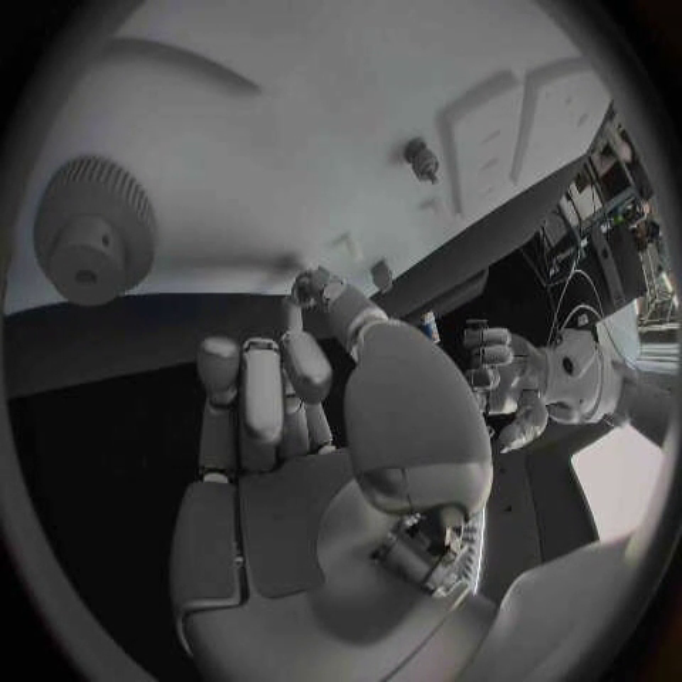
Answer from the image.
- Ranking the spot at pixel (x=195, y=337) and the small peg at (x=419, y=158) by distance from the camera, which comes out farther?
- The spot at pixel (x=195, y=337).
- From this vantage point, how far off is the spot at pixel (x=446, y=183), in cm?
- 10.9 cm.
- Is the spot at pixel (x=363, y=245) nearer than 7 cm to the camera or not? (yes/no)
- No.
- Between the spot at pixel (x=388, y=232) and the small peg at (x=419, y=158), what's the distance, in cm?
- 7.4 cm.
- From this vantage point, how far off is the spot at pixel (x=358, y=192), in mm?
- 98 mm.
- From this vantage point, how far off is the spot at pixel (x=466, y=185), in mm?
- 106 mm.
